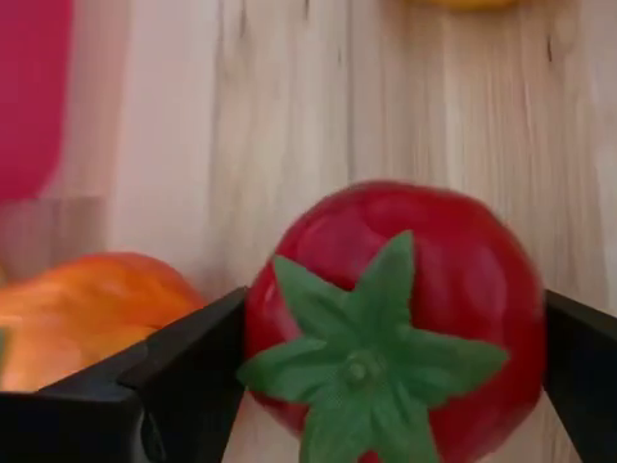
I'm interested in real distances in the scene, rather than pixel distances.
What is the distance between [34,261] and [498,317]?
184 millimetres

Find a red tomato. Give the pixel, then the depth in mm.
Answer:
[424, 272], 70 mm

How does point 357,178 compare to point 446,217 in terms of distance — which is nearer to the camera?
point 446,217

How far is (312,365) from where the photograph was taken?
72mm

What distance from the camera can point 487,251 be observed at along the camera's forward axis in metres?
0.071

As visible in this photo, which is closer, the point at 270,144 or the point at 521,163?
the point at 521,163

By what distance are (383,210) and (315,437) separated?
4.1cm

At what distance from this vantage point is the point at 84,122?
0.186m

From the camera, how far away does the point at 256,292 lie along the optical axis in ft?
0.281

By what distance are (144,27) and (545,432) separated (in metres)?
0.211

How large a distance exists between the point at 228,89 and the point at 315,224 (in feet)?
0.341

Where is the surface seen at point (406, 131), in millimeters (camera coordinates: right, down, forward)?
(33, -34, 138)

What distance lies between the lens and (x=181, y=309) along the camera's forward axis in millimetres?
114

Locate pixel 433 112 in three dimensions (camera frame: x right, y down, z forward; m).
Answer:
(0.042, -0.040, 0.136)

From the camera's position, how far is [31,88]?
0.197 m

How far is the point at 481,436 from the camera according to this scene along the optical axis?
0.231ft

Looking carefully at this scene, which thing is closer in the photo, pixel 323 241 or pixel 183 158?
pixel 323 241

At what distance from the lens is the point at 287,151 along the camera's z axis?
152 millimetres
